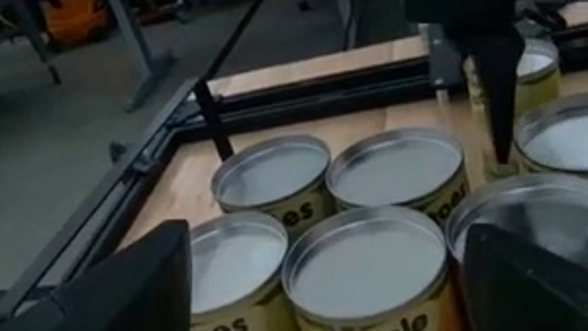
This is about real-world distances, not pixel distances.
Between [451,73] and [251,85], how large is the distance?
279mm

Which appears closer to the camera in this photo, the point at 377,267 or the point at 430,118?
the point at 377,267

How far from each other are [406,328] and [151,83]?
3.460 metres

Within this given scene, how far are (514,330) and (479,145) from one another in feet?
1.569

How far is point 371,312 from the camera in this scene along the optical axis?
0.231 m

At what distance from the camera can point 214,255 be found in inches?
11.20

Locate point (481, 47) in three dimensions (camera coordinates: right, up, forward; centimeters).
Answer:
(7.9, 5.0, 26.7)

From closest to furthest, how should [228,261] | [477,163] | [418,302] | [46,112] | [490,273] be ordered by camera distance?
[490,273]
[418,302]
[228,261]
[477,163]
[46,112]

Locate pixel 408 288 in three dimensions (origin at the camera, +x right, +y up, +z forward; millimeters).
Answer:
(42, -45, 235)

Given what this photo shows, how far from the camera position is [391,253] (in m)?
0.255

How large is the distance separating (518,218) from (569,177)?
0.088ft

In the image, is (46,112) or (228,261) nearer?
(228,261)

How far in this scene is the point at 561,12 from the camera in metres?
0.729

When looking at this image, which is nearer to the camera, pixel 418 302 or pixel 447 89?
pixel 418 302

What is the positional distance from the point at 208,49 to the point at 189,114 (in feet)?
10.338

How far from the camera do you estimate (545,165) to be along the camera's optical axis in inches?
10.36

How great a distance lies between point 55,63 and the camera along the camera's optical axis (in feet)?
15.155

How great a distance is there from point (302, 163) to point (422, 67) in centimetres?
40.6

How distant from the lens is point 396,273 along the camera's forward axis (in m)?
0.244

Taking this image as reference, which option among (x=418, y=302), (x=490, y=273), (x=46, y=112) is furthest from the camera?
(x=46, y=112)

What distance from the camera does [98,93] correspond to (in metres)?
3.779

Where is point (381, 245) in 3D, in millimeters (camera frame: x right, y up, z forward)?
(35, -33, 260)

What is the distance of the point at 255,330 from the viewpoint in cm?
26.1
